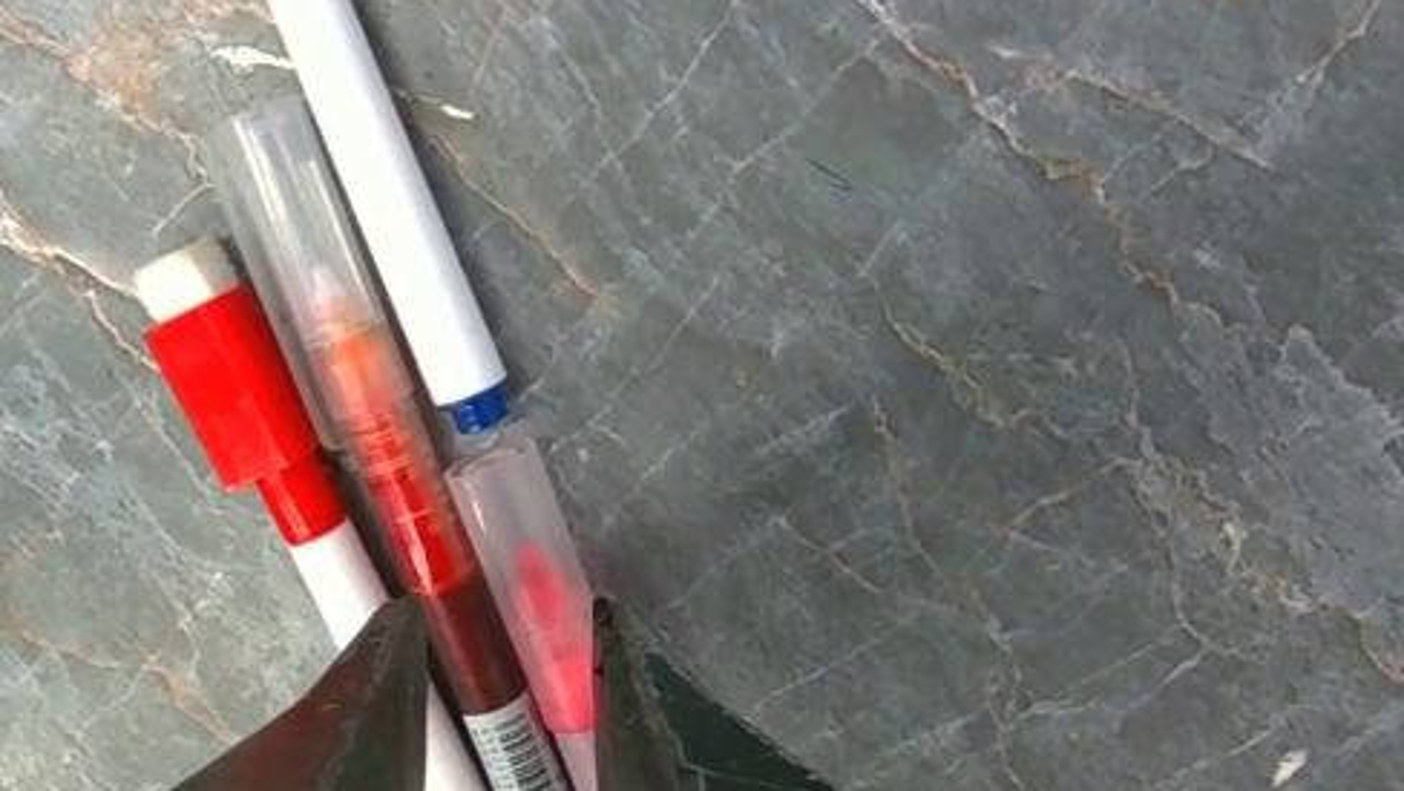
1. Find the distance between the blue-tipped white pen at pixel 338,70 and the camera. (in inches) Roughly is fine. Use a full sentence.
Relative to the camera, the blue-tipped white pen at pixel 338,70 sits at a depth of 6 inches.
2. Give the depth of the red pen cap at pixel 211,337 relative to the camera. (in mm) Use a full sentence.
In camera coordinates, the red pen cap at pixel 211,337 has a depth of 154 millimeters.
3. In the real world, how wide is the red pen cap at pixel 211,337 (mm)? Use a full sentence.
The real width of the red pen cap at pixel 211,337 is roughly 14 millimeters.
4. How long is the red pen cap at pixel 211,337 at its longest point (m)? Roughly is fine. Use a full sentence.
The span of the red pen cap at pixel 211,337 along its longest direction is 0.04 meters.
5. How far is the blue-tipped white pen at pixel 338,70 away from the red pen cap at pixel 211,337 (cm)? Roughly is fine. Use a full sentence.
As the crow flies, the blue-tipped white pen at pixel 338,70 to the red pen cap at pixel 211,337 is 4 centimeters.
